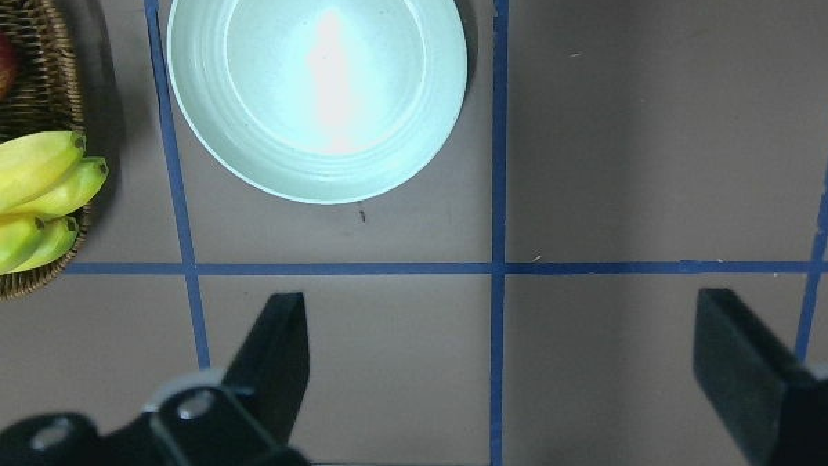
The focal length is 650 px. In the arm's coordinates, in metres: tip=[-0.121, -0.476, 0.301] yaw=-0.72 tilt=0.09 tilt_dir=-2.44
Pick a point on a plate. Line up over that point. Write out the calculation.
Plate: at (318, 50)
Spot straight below the gripper: (485, 77)
Error right in the picture ~ -0.113 m
Error up in the picture ~ 0.021 m
Picture right, in the arm's axes = (cos(yaw), sin(yaw)) = (cos(-0.72), sin(-0.72)) = (0.752, -0.659)
Picture up, in the arm's axes = (-sin(yaw), cos(yaw)) = (0.659, 0.752)
Move = error right * picture right + error up * picture up = -0.113 * (0.752, -0.659) + 0.021 * (0.659, 0.752) = (-0.071, 0.090) m
Target = tip + move = (-0.121, -0.476) + (-0.071, 0.090) = (-0.192, -0.386) m
Length of the move = sqrt((-0.071)**2 + 0.090**2) = 0.115 m
Lined up already (within 0.02 m)? 0.115 >= 0.02, so no
